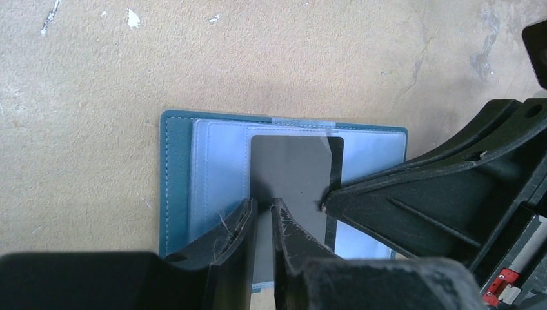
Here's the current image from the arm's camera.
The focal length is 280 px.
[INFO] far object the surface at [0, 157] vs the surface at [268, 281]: the surface at [268, 281]
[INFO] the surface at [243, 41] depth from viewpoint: 14.5 centimeters
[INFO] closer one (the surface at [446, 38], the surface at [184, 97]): the surface at [184, 97]
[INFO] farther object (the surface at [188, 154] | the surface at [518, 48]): the surface at [518, 48]
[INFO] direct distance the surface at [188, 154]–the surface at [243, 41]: 6.5 centimeters
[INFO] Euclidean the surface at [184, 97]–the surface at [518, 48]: 31.2 centimeters
